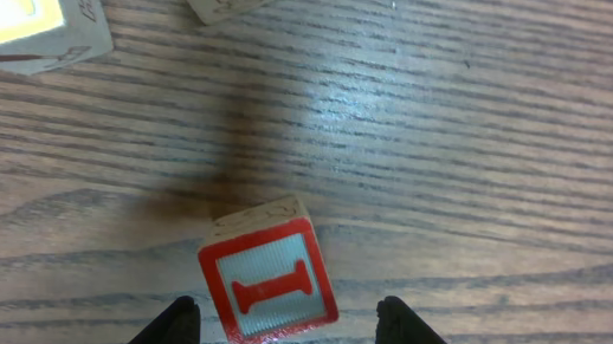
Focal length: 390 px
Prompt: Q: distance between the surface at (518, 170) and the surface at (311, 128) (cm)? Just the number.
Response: 7.0

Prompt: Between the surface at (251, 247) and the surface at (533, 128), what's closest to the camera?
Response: surface at (251, 247)

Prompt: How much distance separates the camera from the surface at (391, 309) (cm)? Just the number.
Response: 8.6

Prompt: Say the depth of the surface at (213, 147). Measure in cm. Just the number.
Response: 12.0

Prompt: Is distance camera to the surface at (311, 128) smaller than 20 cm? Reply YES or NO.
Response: YES

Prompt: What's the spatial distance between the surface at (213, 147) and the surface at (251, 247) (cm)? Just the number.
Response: 4.0

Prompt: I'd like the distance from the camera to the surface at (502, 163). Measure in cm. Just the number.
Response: 12.9

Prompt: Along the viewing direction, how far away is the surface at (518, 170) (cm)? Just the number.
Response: 13.0

